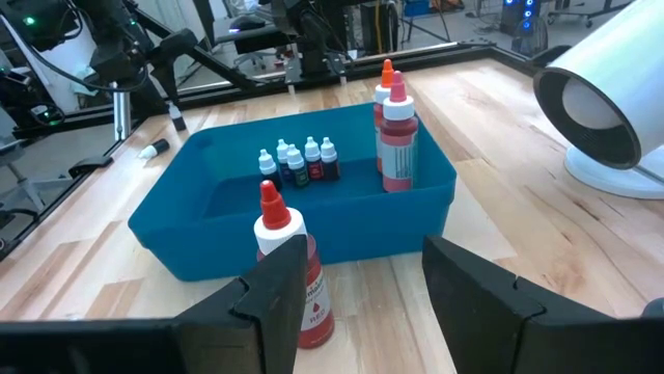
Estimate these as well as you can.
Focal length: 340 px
Question: Tell me the sideways distance I'd have to cover to line up with the blue bin at (171, 233). Measure in millimeters.
Answer: 127 mm left

Question: Tell me the sideways distance I'd have to cover to line up with the red bottle at (399, 121). Measure in millimeters.
Answer: 48 mm right

Question: Tell me the sideways distance I'd have to cover to line up with the red-capped bottle at (280, 223). Measure in millimeters.
Answer: 38 mm left

Question: Up or down from the gripper's aim in the wrist cam: how far to the red bottle at (399, 121) (millimeters)?
Answer: 6 mm up

